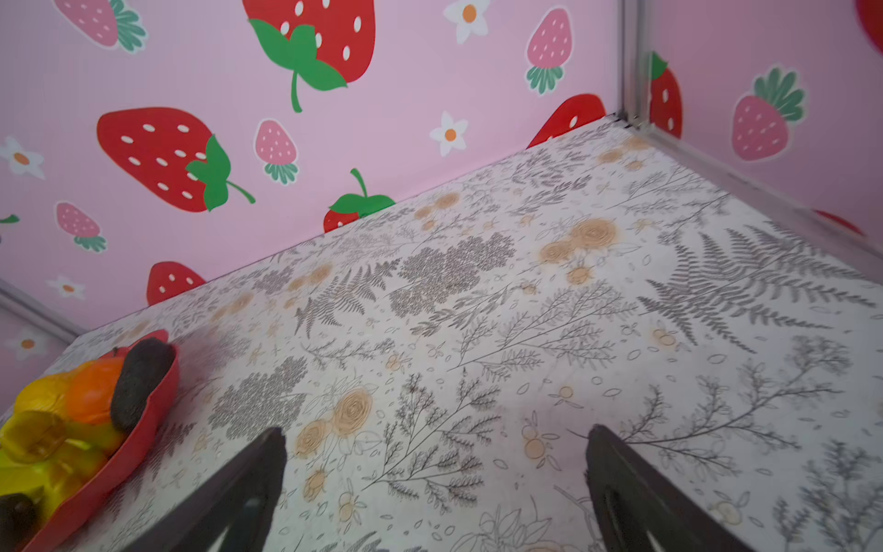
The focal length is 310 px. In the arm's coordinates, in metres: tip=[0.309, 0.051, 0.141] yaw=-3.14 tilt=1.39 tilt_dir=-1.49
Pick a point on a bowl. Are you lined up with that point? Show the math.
Bowl: at (143, 431)
Spot straight below the gripper: below the picture
Offset right in the picture ≈ -0.343 m
Offset up in the picture ≈ 0.106 m
Picture right, in the arm's axes = (cos(yaw), sin(yaw)) = (cos(-3.14), sin(-3.14)) = (-1.000, -0.002)
Picture up, in the arm's axes = (-sin(yaw), cos(yaw)) = (0.002, -1.000)
Move = offset right * picture right + offset up * picture up = -0.343 * (-1.000, -0.002) + 0.106 * (0.002, -1.000) = (0.343, -0.105) m
Goal = tip + move = (0.309, 0.051) + (0.343, -0.105) = (0.652, -0.054) m
Length of the move = sqrt(0.343^2 + (-0.105)^2) = 0.359 m
Lined up (within 0.02 m)? 0.359 >= 0.02, so no
